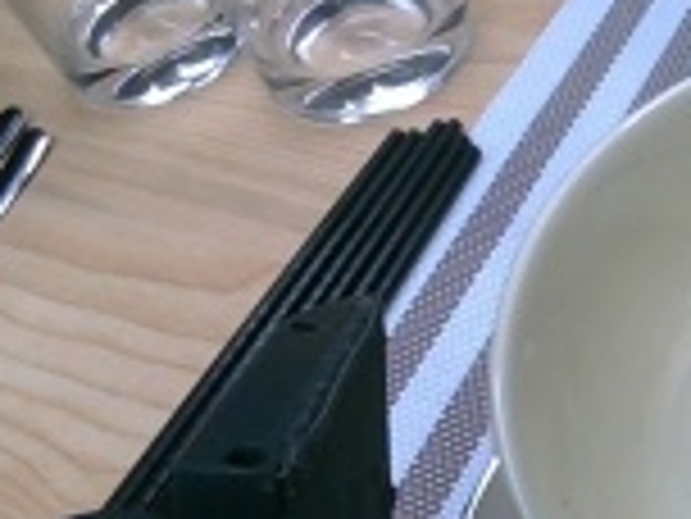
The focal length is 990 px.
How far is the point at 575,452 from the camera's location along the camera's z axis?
0.140 meters

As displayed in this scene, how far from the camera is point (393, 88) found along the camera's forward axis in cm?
28.0

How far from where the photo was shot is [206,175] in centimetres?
29.1

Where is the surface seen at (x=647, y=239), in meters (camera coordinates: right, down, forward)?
(0.049, -0.004, 0.154)

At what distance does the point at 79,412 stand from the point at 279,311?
5.2 centimetres

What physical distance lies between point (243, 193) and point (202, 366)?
2.25 inches

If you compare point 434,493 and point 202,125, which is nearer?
point 434,493

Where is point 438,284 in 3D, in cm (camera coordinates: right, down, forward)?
(2.3, 0.6, 23.6)

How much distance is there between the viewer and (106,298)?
271 millimetres

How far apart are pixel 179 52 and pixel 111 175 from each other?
42mm

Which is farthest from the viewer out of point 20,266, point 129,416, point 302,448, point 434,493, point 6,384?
point 20,266

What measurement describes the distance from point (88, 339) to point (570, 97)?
0.456ft

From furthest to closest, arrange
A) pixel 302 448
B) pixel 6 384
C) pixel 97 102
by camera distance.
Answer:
pixel 97 102, pixel 6 384, pixel 302 448

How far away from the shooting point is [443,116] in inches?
10.85

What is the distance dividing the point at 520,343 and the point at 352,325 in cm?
4.5

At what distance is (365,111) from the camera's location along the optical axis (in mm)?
283

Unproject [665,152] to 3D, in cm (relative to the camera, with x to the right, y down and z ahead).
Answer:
(5.1, -1.7, 15.2)

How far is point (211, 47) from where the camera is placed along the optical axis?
1.042 feet

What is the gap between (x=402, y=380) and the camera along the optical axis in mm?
221

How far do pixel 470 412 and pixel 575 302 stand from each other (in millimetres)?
69

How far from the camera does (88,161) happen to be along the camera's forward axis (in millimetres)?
313

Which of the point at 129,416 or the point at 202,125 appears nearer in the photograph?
the point at 129,416
